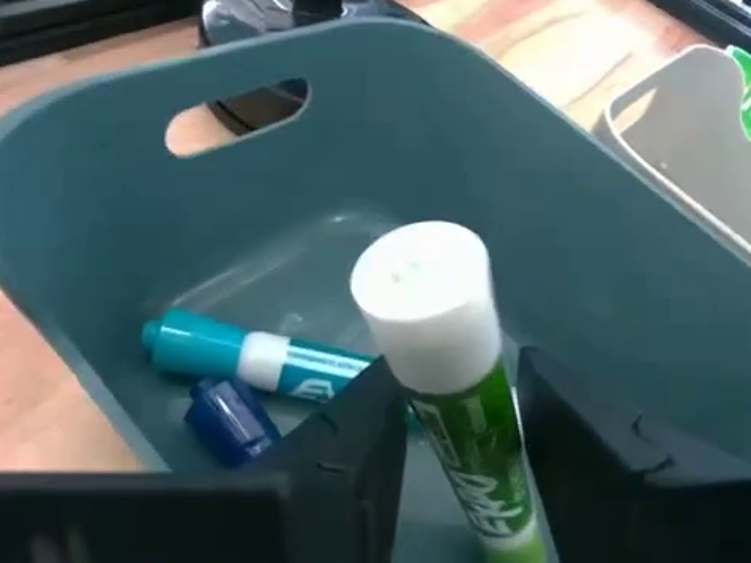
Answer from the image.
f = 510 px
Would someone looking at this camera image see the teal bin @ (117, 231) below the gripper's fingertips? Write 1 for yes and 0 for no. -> 0.
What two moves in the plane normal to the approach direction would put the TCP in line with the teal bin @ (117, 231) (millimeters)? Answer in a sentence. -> Adjust 95mm to the left and 21mm up.
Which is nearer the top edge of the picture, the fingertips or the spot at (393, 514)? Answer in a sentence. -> The fingertips are nearer the top of the picture than the spot at (393, 514).
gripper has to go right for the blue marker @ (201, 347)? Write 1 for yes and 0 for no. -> 0
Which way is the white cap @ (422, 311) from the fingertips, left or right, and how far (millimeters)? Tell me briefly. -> 10mm to the left, roughly.
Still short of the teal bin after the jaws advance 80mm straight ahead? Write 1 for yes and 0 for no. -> 0
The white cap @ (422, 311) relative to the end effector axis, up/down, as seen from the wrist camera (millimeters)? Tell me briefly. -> 30mm up in the wrist view.
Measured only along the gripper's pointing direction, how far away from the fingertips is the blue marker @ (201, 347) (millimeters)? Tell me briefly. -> 39mm ahead.
